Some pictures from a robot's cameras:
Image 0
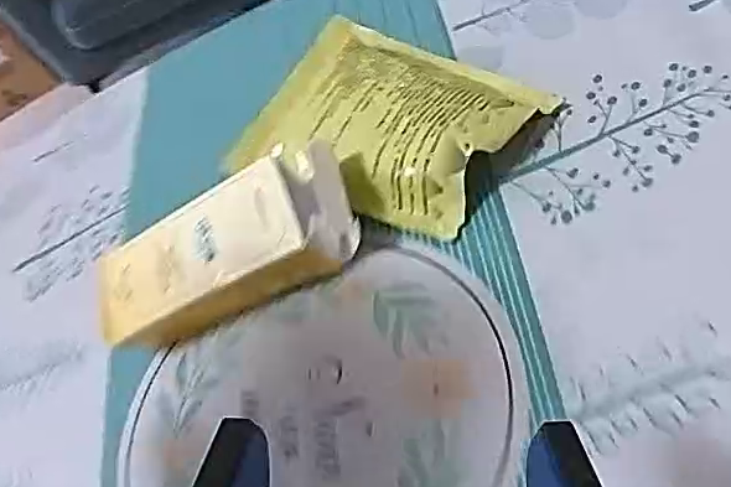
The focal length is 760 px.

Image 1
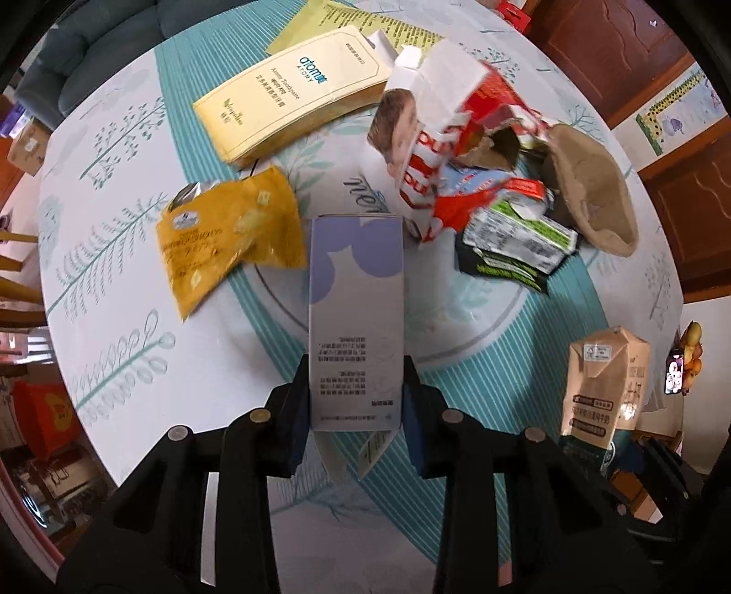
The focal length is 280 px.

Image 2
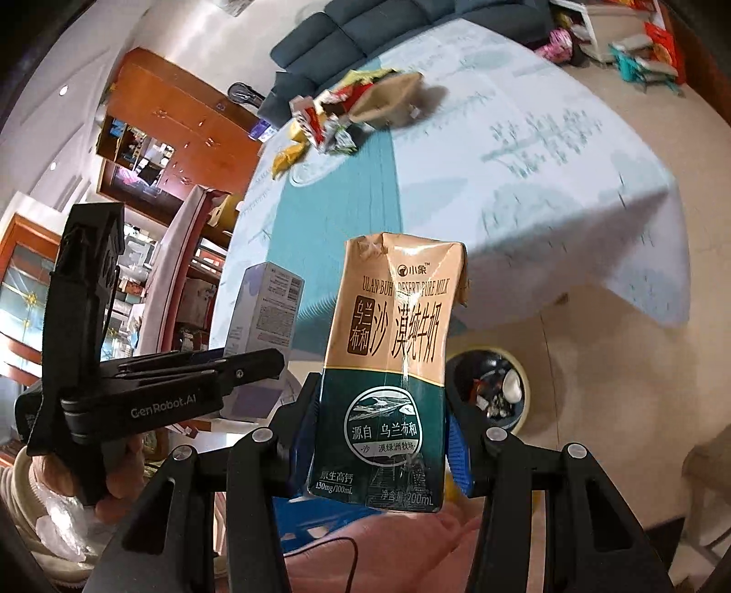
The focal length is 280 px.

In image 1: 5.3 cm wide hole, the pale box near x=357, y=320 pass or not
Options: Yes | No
Yes
